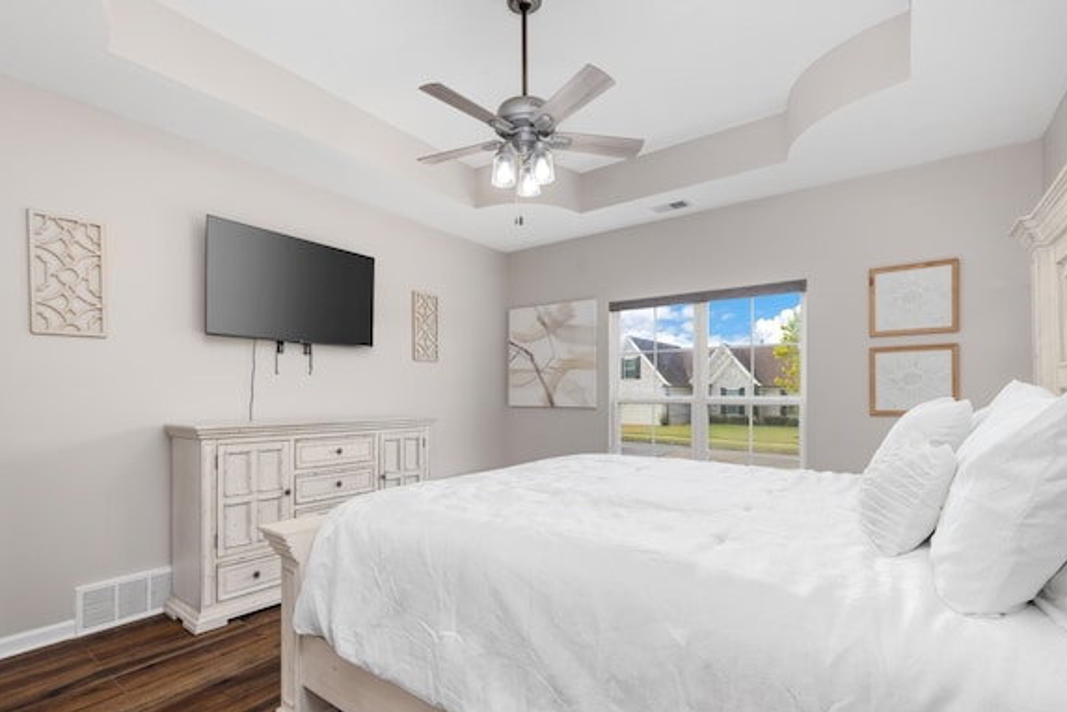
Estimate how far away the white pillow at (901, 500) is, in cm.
120.0
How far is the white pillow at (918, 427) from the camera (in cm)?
149.3
